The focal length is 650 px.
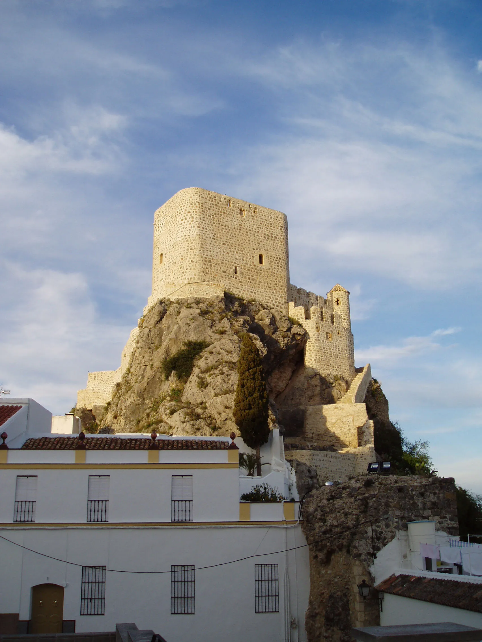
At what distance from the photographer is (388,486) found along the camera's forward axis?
55.2 ft

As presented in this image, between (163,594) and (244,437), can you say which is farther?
(244,437)

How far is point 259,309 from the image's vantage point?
45.5 metres

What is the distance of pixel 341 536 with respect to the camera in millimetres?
16828

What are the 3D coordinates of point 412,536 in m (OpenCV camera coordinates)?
(4.30, 5.39, 16.17)

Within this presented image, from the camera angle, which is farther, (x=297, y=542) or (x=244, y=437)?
(x=244, y=437)

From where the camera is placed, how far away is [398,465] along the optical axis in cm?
4425

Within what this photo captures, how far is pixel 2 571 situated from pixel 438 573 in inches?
474

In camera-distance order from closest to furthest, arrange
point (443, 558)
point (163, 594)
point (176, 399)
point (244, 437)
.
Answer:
1. point (443, 558)
2. point (163, 594)
3. point (244, 437)
4. point (176, 399)

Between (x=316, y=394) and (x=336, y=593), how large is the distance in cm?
2888

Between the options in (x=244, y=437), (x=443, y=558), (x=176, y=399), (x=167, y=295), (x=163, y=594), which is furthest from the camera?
(x=167, y=295)

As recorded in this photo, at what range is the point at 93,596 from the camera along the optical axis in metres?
18.5

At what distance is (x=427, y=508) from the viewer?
55.1 ft

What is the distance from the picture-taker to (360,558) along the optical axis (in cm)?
1620

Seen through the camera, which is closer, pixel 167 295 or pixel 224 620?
pixel 224 620

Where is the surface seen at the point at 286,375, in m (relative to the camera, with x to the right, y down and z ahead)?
(3.22, 3.89, 46.09)

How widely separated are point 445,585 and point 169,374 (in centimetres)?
2786

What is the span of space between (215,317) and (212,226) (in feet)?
26.0

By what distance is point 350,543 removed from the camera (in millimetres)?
16516

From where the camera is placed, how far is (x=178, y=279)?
44.7 meters

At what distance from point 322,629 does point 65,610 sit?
23.8 ft

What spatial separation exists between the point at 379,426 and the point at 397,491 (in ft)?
104

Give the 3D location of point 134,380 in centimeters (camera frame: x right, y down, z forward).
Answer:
(-689, 384, 4166)
